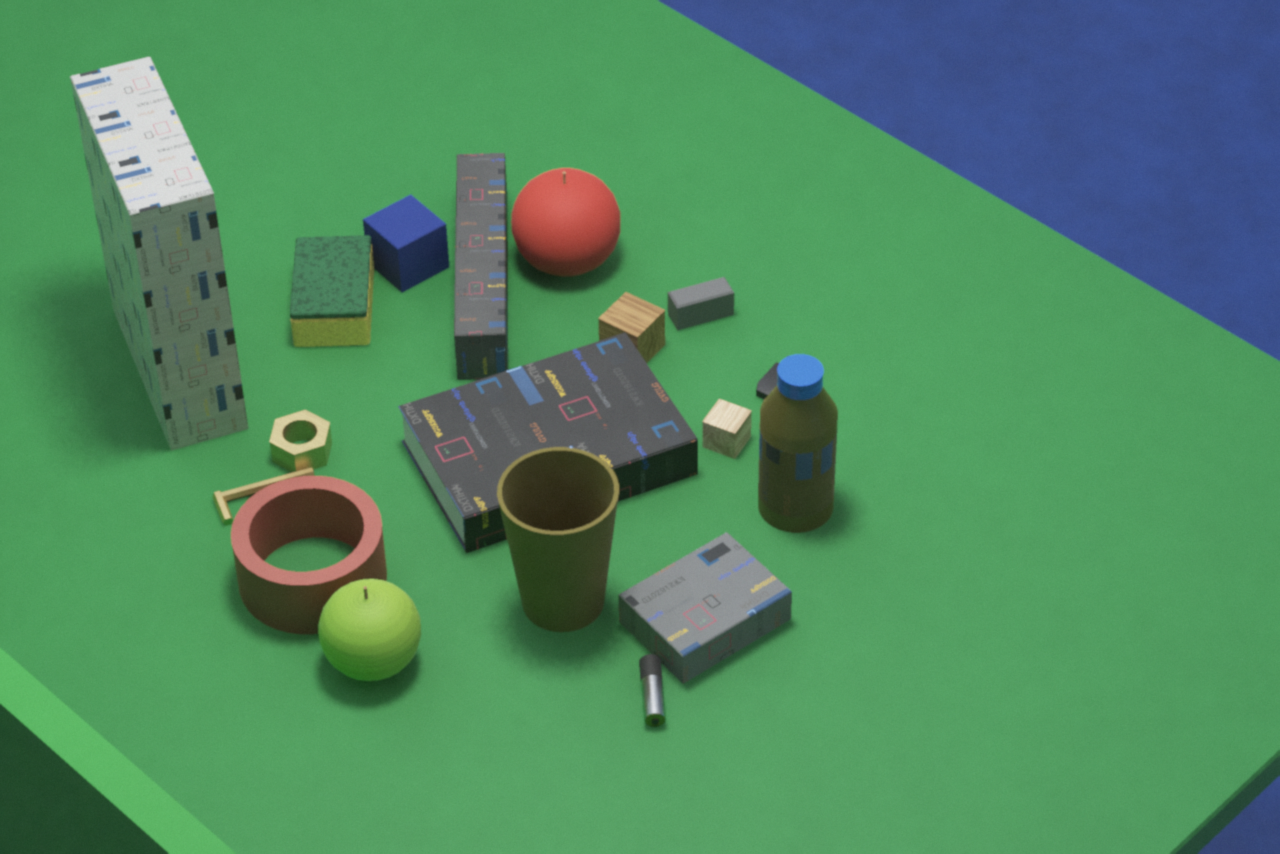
The block near (726, 428) lies at roughly 2.04 m from the camera.
A straight line from the hex key near (248, 491) to the cup near (571, 556) would be 0.27 m long.
The z-distance from the camera to the surface at (183, 102) is 2.35 m.
